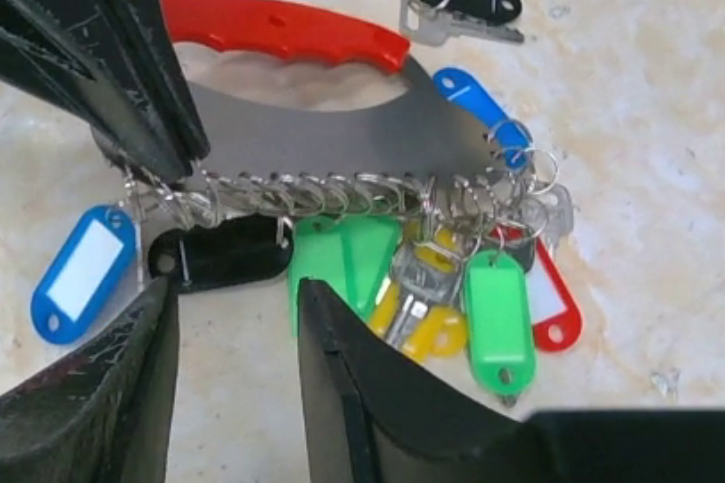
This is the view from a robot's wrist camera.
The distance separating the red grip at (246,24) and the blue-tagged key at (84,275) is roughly 10.0 centimeters.
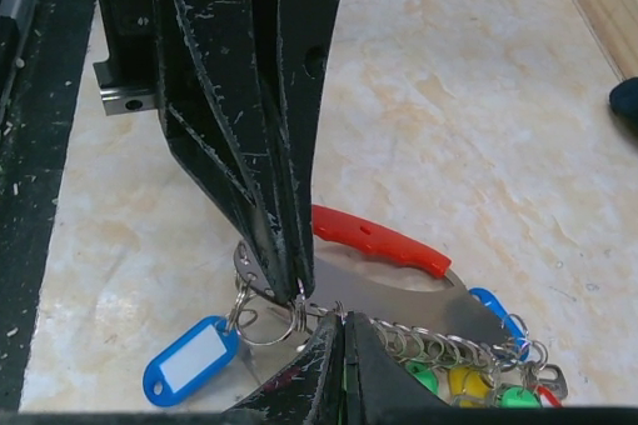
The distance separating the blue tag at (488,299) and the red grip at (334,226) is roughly 9.6 centimeters.
